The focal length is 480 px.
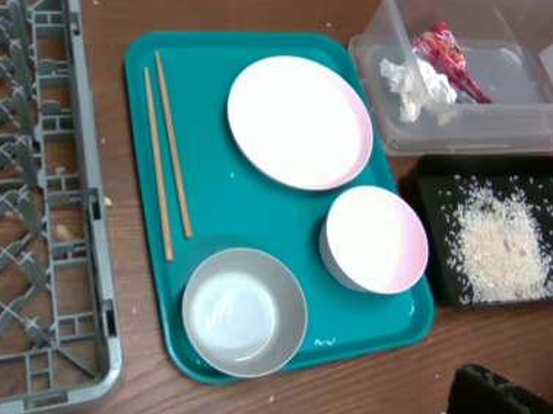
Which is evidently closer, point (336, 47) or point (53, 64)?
point (53, 64)

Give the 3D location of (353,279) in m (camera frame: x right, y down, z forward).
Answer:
(0.077, 0.074, 0.494)

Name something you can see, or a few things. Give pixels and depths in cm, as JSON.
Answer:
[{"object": "teal tray", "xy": [366, 327], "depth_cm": 52.6}]

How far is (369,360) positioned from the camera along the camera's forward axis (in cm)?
51.5

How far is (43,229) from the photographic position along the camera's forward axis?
443mm

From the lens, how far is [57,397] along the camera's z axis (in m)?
0.318

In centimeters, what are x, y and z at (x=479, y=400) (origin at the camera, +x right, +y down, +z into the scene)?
(3.6, 3.5, 8.9)

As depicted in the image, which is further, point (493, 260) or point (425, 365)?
point (493, 260)

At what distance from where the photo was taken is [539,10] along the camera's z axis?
0.721 m

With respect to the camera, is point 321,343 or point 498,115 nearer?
point 321,343

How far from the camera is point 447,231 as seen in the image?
61.1 centimetres

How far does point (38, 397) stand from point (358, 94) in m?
0.504

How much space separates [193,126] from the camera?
0.547 m

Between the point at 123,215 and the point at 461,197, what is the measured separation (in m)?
0.428

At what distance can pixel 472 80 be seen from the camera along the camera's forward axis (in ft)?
2.205

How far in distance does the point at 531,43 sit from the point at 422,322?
494mm

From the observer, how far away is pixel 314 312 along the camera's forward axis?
20.13 inches

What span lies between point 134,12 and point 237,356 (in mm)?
438
